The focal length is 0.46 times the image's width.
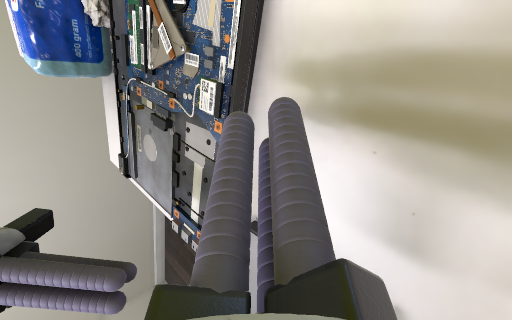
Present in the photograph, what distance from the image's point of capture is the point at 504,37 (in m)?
0.105

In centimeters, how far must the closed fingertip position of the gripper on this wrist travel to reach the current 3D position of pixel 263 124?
6.7

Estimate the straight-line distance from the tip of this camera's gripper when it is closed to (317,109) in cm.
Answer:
5.0

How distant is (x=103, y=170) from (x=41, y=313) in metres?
1.131

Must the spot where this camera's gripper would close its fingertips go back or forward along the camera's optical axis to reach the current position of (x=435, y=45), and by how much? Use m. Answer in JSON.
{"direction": "back", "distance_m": 0.019}

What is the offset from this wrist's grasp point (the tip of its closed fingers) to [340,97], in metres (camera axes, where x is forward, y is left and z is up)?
(0.018, -0.049, 0.019)

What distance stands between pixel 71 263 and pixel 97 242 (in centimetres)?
200.9

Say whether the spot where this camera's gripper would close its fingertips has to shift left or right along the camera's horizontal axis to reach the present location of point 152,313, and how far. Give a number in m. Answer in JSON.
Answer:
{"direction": "left", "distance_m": 0.029}

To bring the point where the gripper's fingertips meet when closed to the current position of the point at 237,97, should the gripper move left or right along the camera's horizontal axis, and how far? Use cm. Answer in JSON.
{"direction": "left", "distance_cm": 2.0}

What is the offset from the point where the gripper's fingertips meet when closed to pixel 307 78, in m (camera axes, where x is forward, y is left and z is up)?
(0.030, -0.031, 0.036)

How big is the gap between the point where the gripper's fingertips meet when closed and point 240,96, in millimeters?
69

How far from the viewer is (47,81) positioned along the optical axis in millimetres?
1248

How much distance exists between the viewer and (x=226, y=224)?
76 millimetres

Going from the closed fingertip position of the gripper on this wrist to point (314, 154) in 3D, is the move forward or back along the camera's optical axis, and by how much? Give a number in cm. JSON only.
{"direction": "forward", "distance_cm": 4.0}

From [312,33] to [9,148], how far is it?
1.693 meters

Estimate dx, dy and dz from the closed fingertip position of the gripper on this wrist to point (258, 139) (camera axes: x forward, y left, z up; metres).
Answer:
(0.074, 0.003, -0.003)

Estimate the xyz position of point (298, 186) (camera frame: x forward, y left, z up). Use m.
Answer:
(0.077, -0.013, -0.008)

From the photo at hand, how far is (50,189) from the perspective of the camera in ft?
4.766

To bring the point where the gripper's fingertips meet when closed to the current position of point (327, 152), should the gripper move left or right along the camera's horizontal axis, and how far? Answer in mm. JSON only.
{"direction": "right", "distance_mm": 45}

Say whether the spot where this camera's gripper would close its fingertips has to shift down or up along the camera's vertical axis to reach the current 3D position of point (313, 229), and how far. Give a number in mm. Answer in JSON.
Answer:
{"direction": "down", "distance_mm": 40}
